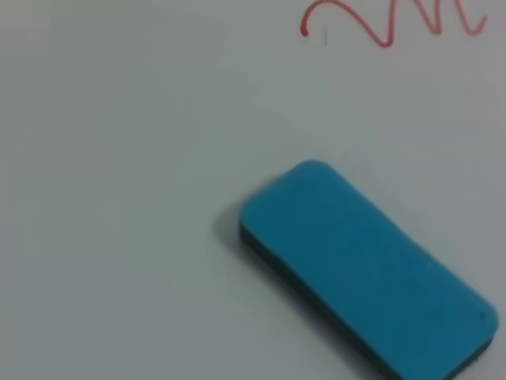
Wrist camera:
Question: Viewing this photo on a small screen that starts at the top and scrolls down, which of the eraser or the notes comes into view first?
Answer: The notes

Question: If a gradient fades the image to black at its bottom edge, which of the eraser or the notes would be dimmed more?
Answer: The eraser

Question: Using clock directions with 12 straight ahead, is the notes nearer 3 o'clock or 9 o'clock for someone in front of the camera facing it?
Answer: 9 o'clock

